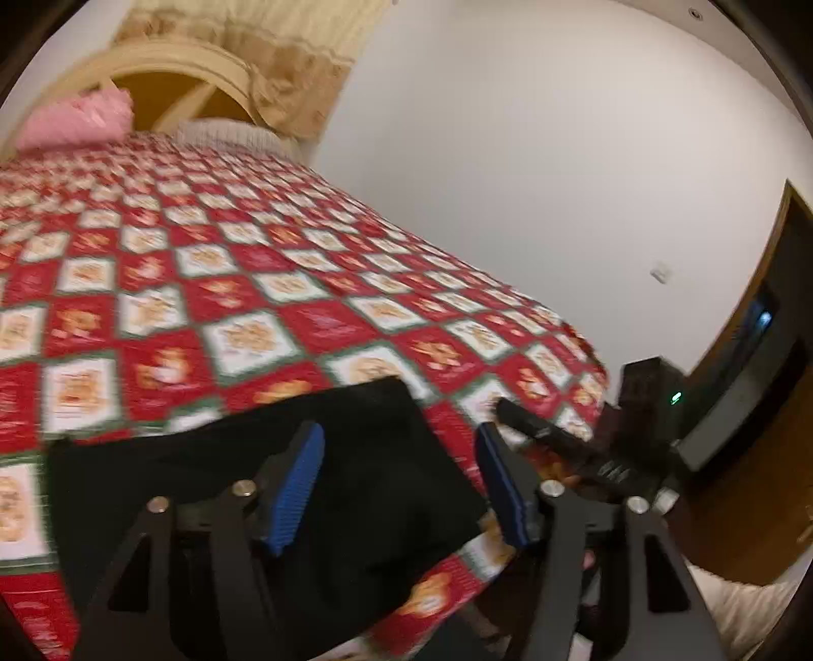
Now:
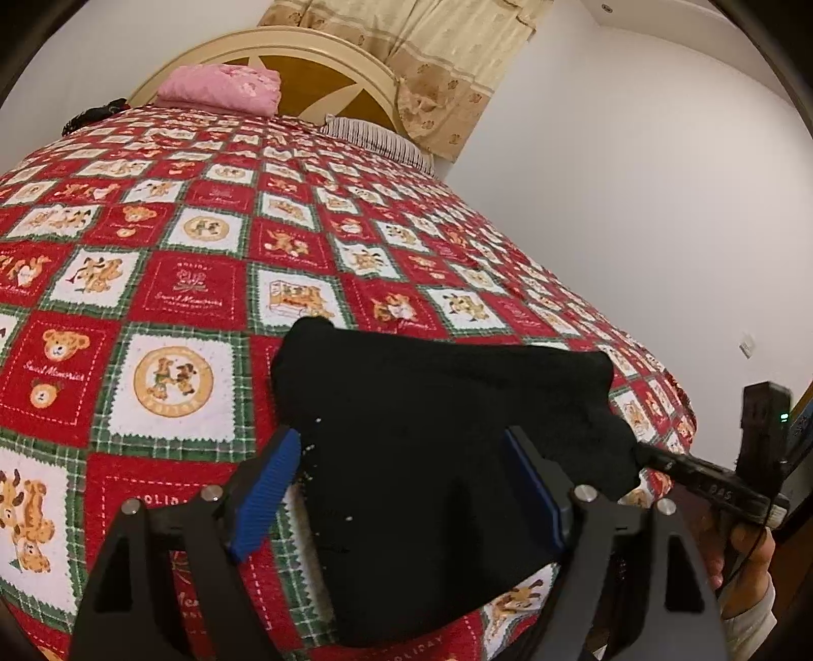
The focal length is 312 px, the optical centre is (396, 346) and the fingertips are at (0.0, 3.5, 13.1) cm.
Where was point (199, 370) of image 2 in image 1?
[21, 495]
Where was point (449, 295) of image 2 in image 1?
[233, 328]
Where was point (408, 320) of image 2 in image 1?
[170, 384]
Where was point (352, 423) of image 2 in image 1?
[91, 531]
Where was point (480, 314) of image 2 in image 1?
[268, 343]
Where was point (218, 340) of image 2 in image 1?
[23, 462]
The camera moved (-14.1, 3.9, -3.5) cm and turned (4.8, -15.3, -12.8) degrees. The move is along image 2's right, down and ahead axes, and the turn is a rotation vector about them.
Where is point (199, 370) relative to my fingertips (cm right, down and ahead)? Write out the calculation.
In image 1: (21, 495)
Lens distortion: too large to triangulate
Estimated depth ~ 16.0 cm
Right of the camera ~ -11.8 cm
Down from the camera ~ 1.4 cm
Offset = (right, down, depth) - fingertips = (-11.8, 1.4, 16.0) - (0.0, 3.5, 13.1) = (-11.8, -2.1, 2.9) cm
Between the fingers? no
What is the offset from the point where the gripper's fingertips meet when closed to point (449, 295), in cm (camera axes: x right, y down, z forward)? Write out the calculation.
In image 1: (233, 328)
Lens distortion: too large to triangulate
Estimated depth ~ 35.7 cm
Right of the camera ~ 6.2 cm
Down from the camera ~ -6.0 cm
Offset = (right, down, depth) - fingertips = (6.2, -6.0, 35.7) - (0.0, 3.5, 13.1) = (6.2, -9.5, 22.6) cm
Between the fingers? no
